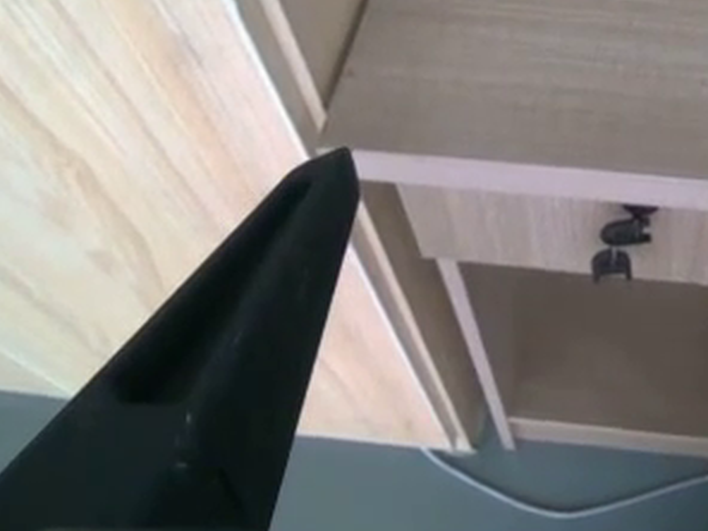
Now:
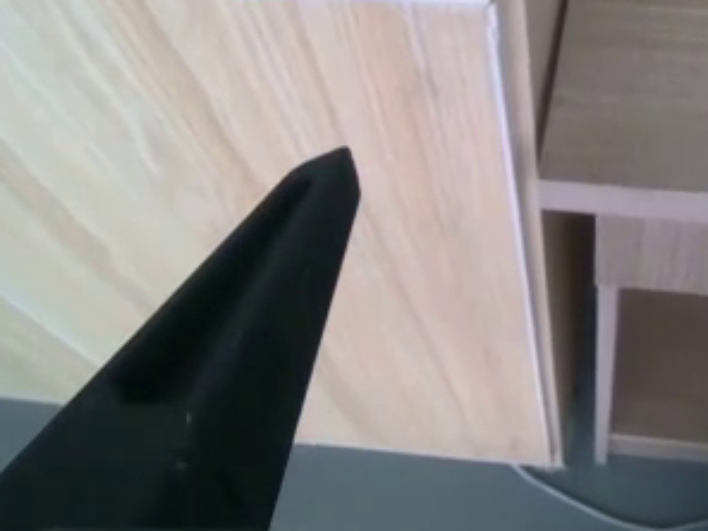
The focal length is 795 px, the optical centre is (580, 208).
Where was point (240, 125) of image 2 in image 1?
[30, 92]
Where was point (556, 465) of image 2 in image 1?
[461, 449]
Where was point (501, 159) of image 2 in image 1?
[282, 125]
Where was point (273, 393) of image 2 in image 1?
on the gripper
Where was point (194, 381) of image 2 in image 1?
on the gripper
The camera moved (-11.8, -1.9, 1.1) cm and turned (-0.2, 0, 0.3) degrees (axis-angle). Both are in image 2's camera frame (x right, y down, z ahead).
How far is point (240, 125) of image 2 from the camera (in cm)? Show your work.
Same point in image 1: (30, 92)
Lens distortion: small
With the camera's turn undone = (30, 92) rotated by (0.2, 0, -0.3) degrees = (29, 92)
Disparity in x = 29 - 240 = -211 px
Pixels from centre = 29 - 580 = -551 px
Depth = (focal length * move right - pixels from centre * move ahead) / disparity = (795 * (-11.8) - (-551) * 1.1) / (-211) = (-9381 - (-606.1)) / (-211) = -8774.9 / (-211) = 41.6 cm
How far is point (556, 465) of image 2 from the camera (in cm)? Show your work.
Same point in image 1: (461, 449)
Lens distortion: small
With the camera's turn undone = (461, 449) rotated by (0.2, 0, -0.3) degrees = (462, 447)
Disparity in x = 462 - 556 = -94 px
Pixels from centre = 462 - 580 = -118 px
Depth = (focal length * move right - pixels from centre * move ahead) / disparity = (795 * (-11.8) - (-118) * 1.1) / (-94) = (-9381 - (-129.8)) / (-94) = -9251.2 / (-94) = 98.4 cm
